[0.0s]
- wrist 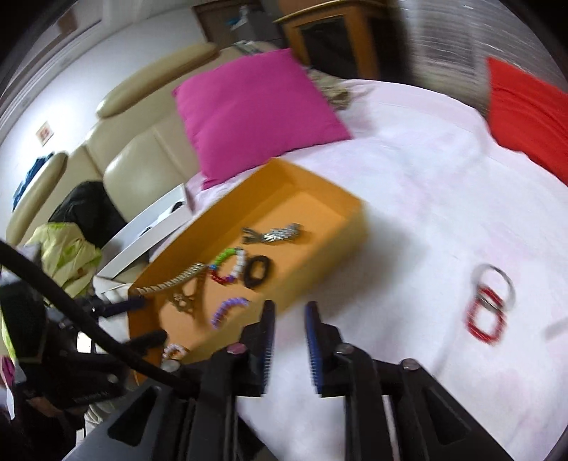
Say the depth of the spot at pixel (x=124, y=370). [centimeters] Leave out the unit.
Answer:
11.2
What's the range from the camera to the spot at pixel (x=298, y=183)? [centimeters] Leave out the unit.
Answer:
34.8
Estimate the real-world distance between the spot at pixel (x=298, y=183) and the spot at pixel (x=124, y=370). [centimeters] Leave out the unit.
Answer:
34.2
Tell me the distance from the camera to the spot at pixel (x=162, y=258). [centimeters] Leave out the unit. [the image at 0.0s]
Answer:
33.0
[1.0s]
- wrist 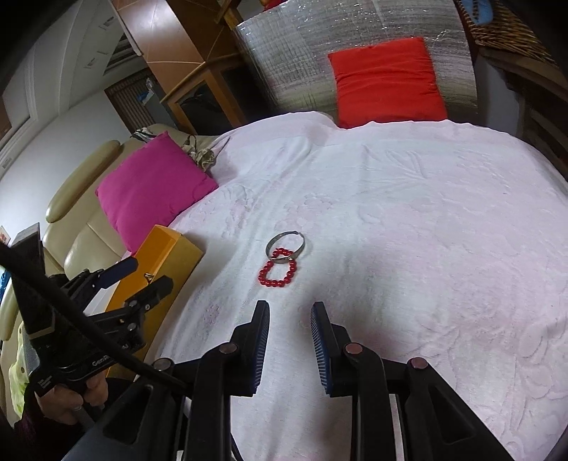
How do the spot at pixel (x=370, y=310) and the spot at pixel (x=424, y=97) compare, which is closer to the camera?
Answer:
spot at pixel (x=370, y=310)
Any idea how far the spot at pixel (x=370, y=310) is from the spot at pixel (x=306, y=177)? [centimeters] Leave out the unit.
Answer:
32.3
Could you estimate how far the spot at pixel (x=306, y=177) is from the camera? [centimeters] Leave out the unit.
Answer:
44.6
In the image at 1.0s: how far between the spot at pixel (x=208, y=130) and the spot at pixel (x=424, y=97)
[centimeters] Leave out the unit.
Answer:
104.4
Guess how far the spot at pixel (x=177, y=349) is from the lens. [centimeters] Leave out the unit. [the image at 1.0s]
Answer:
29.2
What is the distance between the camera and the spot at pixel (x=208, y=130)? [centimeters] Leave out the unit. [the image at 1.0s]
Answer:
101.5
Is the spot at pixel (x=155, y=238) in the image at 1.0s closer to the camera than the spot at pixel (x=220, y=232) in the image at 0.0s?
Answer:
no
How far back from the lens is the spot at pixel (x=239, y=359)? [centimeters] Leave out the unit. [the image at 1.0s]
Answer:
7.3
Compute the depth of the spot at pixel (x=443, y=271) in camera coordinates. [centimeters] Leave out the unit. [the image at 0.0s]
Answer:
21.1
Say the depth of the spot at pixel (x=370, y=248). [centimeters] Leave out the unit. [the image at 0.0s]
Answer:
26.2
